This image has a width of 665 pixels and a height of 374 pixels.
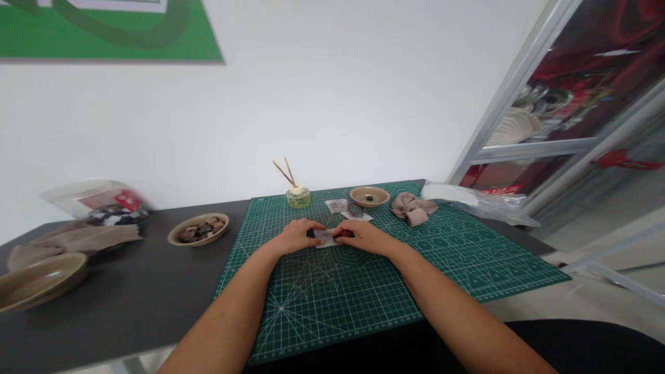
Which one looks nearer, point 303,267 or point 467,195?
point 303,267

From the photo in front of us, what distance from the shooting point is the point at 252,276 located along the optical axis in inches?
9.32

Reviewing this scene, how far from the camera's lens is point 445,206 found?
18.43 inches

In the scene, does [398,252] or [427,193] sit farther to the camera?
[427,193]

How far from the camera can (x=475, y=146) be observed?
56.5 cm

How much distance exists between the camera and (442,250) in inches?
13.06

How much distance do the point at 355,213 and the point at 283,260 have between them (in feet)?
0.742

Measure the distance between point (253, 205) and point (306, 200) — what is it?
167 mm

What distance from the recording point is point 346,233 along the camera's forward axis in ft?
1.190

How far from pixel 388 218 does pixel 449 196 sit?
0.656 ft

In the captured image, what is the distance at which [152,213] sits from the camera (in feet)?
1.608

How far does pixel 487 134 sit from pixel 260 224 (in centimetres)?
79.6

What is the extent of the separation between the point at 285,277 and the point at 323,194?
324mm

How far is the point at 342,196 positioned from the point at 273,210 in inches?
8.70

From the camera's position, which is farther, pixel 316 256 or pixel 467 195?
pixel 467 195

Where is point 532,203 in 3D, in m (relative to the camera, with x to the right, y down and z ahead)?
(1.166, 0.118, 0.927)

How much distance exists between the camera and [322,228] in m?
0.390

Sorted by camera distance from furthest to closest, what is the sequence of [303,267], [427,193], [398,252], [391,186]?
[391,186]
[427,193]
[303,267]
[398,252]

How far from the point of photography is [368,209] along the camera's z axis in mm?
468

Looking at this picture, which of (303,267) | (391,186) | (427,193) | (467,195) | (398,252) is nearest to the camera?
(398,252)

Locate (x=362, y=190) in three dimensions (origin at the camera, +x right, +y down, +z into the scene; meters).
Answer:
(0.097, 0.011, 0.487)

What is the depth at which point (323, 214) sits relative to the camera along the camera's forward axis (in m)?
0.452

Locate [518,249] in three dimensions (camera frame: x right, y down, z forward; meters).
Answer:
(0.385, 0.169, 0.330)
